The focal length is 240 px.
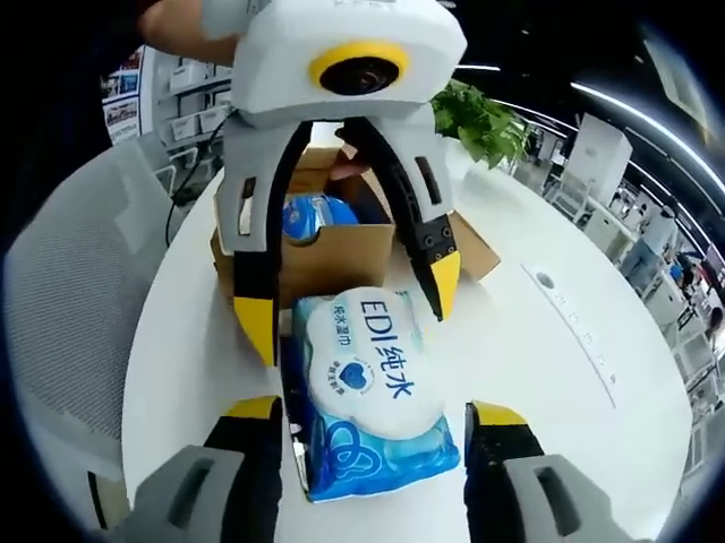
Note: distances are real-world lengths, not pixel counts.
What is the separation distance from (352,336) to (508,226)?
18.89 inches

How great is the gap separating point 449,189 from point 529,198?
0.866 m

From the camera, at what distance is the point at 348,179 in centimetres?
32.3

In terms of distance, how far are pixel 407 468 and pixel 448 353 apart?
0.440ft

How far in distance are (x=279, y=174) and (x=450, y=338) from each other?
21.0cm

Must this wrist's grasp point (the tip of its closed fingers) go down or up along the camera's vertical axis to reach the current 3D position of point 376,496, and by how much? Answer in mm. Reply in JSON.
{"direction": "down", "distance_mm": 90}

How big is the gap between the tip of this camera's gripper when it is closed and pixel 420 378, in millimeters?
16

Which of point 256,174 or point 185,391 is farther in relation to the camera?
point 185,391

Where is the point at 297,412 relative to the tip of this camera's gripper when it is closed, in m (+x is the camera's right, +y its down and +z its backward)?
(-0.070, 0.038, -0.032)

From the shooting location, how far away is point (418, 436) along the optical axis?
0.106m

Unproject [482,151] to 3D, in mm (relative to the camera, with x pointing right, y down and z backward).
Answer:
(285, -371, -507)

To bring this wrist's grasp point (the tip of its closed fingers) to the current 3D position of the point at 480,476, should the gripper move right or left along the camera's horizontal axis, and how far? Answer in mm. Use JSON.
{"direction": "right", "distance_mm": 24}

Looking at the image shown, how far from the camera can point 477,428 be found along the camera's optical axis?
0.077m

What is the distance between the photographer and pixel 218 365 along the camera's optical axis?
172 millimetres

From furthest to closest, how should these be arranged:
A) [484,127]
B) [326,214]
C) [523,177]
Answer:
[523,177]
[484,127]
[326,214]

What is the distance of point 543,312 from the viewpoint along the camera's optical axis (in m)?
0.281

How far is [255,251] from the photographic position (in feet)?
0.325

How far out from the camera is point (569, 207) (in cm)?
210.2

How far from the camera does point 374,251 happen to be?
20.6cm

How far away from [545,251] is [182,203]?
8.044ft

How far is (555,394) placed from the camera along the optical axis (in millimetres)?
192

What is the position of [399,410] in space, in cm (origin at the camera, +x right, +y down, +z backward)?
(1.3, 6.1, -11.1)

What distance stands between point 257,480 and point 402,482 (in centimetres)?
9.3

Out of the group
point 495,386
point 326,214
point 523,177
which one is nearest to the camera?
point 495,386

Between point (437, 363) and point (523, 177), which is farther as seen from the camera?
point (523, 177)

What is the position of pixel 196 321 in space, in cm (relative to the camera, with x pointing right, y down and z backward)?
(-18.3, 3.2, -19.6)
